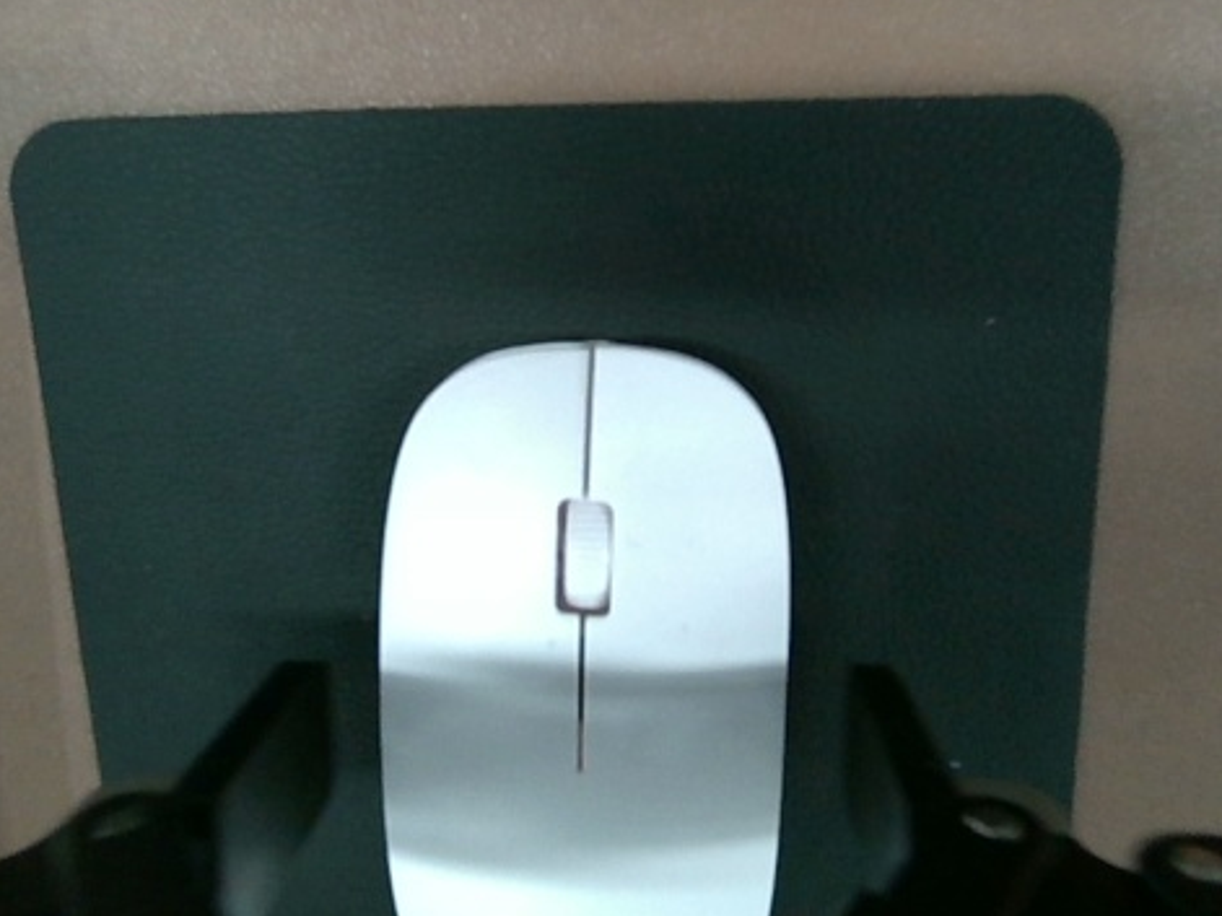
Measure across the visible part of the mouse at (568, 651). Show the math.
Real size ~ 5.8 cm
Endpoints: (380, 651), (787, 651)
Apparent size = 787 - 380 = 407 px
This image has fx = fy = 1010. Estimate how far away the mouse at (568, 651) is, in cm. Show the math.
Depth = focal length * real size / apparent size = 1010 * 5.8 / 407 = 14.4 cm
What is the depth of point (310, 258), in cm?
14.9
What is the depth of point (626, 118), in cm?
14.4
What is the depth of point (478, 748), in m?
0.143
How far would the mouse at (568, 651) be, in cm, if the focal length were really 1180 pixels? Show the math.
Depth = focal length * real size / apparent size = 1180 * 5.8 / 407 = 16.8 cm
